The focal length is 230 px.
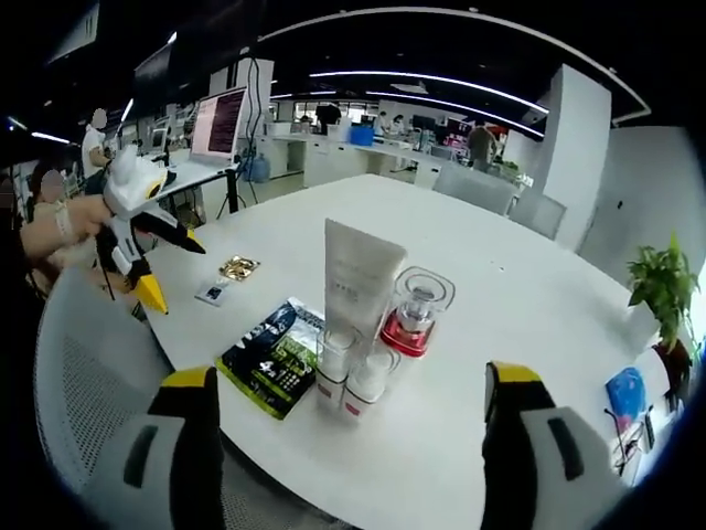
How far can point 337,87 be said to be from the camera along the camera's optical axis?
4.584 metres

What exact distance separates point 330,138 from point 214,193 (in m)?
1.727

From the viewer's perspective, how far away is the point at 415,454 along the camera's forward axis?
0.565 ft

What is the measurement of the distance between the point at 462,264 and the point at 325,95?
612.7 cm

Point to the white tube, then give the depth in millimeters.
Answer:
(359,277), 158 millimeters

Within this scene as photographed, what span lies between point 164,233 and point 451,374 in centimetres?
44.0

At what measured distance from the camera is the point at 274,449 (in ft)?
0.541

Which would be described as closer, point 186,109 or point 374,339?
point 374,339

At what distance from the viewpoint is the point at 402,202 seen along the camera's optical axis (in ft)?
2.694

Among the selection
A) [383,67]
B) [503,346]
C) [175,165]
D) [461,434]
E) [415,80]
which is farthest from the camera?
[415,80]

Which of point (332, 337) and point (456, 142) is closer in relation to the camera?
point (332, 337)

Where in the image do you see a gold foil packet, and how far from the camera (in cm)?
(239, 266), 40.4 cm

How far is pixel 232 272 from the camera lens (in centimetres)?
38.8

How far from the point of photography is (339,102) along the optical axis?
4812mm

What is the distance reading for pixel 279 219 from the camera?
23.30 inches

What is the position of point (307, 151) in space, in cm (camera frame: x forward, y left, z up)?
(289.7, 60.4, 155.9)

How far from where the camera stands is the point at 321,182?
299.4 cm

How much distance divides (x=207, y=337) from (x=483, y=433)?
0.372 metres

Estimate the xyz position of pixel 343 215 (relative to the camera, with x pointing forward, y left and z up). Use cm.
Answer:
(65.1, 2.1, 14.0)

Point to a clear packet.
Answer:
[213, 292]

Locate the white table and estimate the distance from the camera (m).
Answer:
(530, 297), 0.412 m

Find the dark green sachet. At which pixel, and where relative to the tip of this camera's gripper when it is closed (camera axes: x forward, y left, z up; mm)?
[270,356], offset (131, 110, -56)
